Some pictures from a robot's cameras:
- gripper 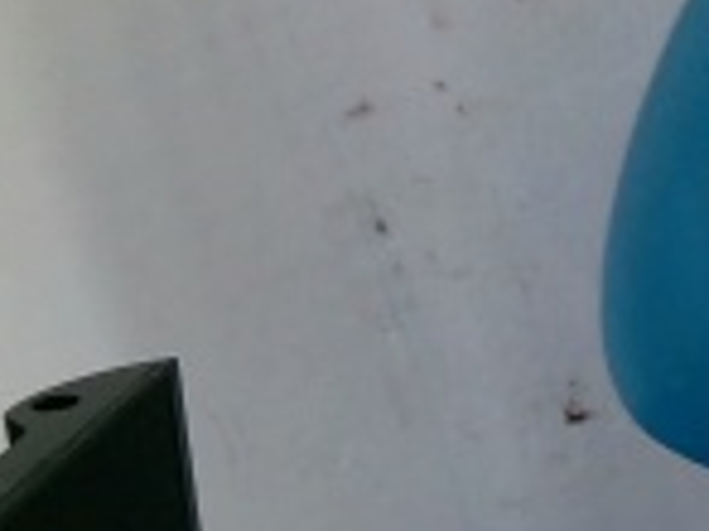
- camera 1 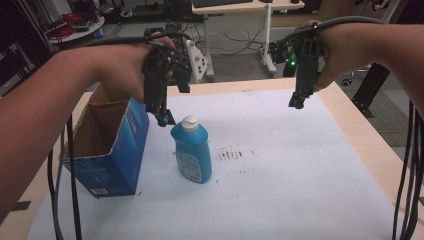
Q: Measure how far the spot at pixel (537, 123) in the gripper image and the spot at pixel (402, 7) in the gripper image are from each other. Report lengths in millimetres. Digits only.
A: 48
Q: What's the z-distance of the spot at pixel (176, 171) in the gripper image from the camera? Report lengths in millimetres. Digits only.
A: 322
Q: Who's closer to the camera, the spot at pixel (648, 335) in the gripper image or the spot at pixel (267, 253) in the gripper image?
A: spot at pixel (648, 335) in the gripper image
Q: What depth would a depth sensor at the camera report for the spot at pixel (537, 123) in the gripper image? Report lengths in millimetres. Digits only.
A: 291
